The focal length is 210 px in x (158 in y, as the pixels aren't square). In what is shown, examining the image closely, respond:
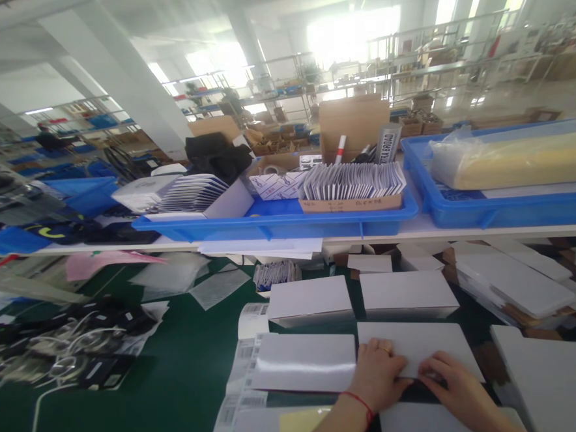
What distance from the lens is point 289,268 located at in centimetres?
70.4

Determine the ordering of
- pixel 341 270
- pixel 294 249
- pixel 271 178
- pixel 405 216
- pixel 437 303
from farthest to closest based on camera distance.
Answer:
1. pixel 341 270
2. pixel 437 303
3. pixel 271 178
4. pixel 294 249
5. pixel 405 216

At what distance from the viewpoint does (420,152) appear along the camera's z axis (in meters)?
0.34

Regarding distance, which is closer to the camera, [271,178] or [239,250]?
[239,250]

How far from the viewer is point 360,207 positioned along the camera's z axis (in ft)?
0.80

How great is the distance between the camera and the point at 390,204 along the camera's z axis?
0.23 metres

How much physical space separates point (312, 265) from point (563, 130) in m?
0.77

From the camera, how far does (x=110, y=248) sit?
1.758ft

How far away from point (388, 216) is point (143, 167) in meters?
1.88

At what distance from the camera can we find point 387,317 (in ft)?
1.82

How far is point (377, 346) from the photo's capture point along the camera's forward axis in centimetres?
40.3

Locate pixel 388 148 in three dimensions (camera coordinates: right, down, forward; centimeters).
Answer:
(13.7, -12.3, 26.5)

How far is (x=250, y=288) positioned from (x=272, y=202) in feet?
1.81

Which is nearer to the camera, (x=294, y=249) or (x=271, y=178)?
(x=294, y=249)

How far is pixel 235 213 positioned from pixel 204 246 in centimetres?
9.5

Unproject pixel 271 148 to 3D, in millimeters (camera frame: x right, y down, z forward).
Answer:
(-279, -1633, 3890)

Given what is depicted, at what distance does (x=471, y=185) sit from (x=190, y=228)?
44.8 cm

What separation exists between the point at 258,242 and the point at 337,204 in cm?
15.9

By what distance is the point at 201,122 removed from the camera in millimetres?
485

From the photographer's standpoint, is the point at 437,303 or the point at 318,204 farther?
the point at 437,303

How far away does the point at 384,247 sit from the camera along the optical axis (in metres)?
0.66

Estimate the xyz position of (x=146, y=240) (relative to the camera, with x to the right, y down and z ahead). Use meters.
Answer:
(-0.357, 0.083, 0.602)

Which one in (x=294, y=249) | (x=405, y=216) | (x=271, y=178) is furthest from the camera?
(x=271, y=178)
